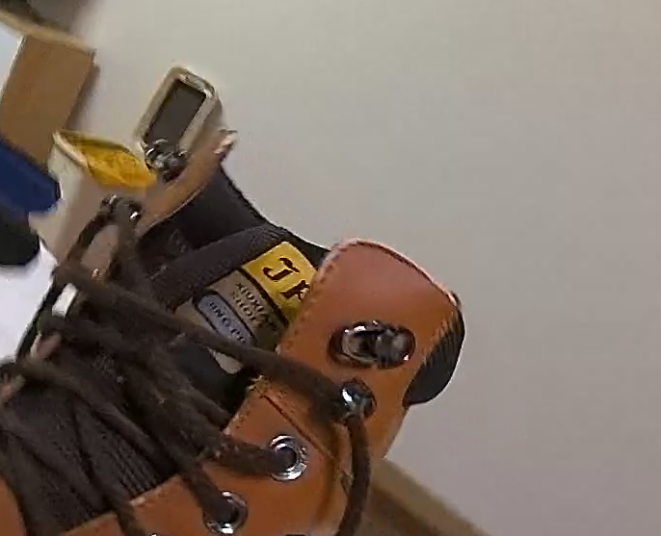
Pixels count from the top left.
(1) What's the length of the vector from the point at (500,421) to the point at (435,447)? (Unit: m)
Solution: 0.18
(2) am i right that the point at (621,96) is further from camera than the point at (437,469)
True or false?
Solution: false
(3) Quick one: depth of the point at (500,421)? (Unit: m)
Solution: 1.56
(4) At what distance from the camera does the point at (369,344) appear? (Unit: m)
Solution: 0.18
